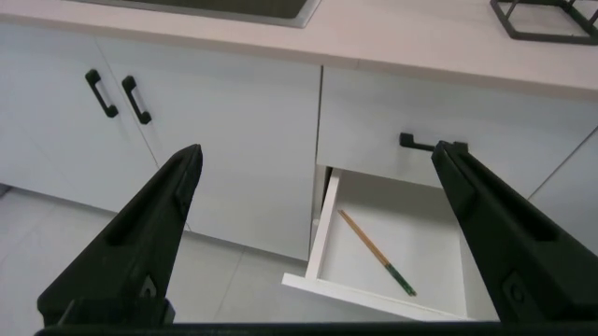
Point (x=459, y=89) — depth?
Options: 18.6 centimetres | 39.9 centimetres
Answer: 39.9 centimetres
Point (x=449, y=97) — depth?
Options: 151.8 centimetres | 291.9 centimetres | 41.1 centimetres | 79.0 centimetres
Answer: 41.1 centimetres
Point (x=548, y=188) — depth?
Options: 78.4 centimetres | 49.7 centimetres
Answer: 49.7 centimetres
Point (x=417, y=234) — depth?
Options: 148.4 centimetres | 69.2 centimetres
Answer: 69.2 centimetres
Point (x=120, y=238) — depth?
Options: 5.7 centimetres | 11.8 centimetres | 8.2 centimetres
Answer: 8.2 centimetres
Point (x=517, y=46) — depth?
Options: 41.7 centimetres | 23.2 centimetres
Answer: 41.7 centimetres
